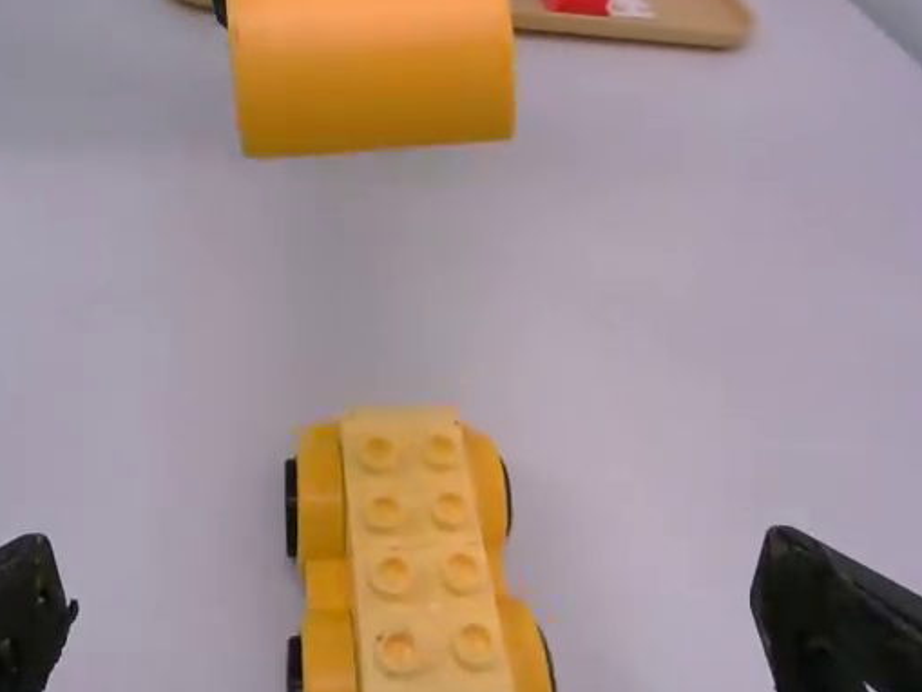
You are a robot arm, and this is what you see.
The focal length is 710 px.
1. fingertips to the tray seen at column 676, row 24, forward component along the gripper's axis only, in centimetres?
I'd say 40.5 cm.
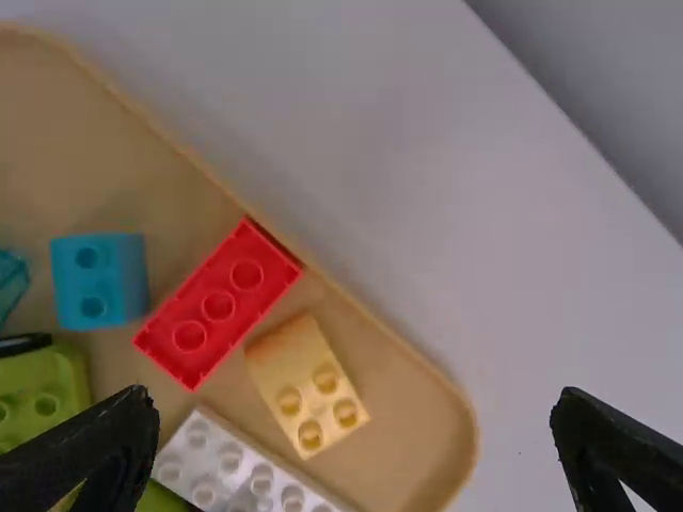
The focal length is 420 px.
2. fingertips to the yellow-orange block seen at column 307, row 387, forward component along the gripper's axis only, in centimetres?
I'd say 6.1 cm.
